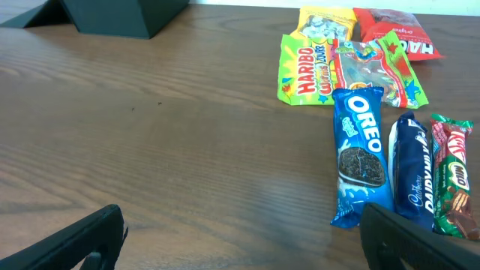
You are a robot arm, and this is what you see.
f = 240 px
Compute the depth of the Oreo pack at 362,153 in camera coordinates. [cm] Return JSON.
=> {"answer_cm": 21.3}
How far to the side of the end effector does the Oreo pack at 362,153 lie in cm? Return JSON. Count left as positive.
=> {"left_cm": -10.9}
